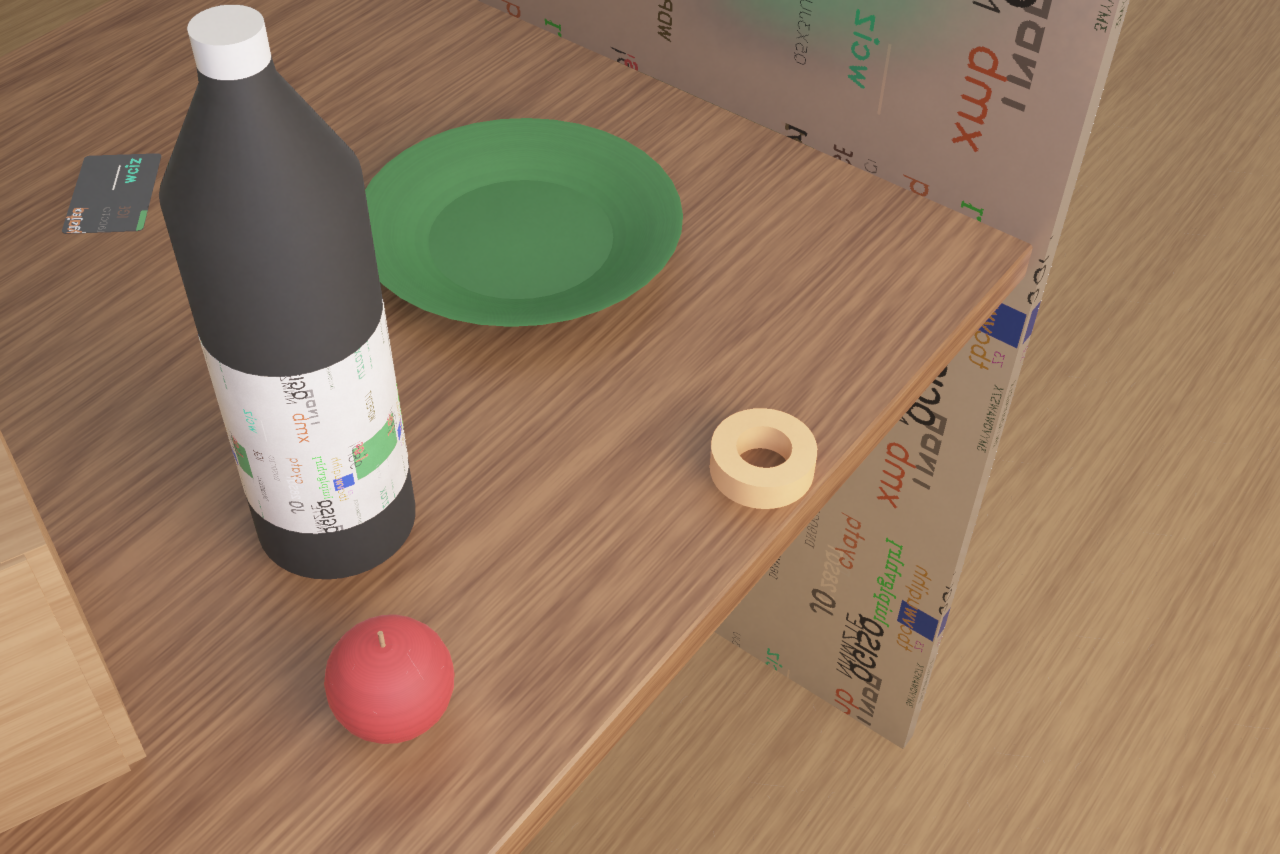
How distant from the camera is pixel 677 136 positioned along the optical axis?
104.7cm

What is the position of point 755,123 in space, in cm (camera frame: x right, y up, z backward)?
(8.6, 22.5, -105.9)

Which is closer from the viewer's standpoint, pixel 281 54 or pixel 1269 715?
pixel 281 54

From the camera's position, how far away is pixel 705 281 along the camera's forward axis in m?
0.939

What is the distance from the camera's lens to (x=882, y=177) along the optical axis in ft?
3.331

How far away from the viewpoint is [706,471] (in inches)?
32.56

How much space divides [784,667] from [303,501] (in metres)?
0.862

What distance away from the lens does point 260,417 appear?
0.680 meters

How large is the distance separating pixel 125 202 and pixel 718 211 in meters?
0.409

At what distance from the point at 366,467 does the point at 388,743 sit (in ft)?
0.451

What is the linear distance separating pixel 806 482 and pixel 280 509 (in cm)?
28.9

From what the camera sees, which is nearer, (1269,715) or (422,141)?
(422,141)

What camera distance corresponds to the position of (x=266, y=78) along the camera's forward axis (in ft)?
1.913

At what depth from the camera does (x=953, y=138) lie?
0.957 metres

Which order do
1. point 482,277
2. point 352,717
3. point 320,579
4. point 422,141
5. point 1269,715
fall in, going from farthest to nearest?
1. point 1269,715
2. point 422,141
3. point 482,277
4. point 320,579
5. point 352,717

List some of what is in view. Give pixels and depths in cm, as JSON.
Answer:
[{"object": "card", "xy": [112, 193], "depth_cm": 99.2}]

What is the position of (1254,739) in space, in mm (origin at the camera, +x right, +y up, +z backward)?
(627, -319, -1459)

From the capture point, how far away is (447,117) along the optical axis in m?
1.059
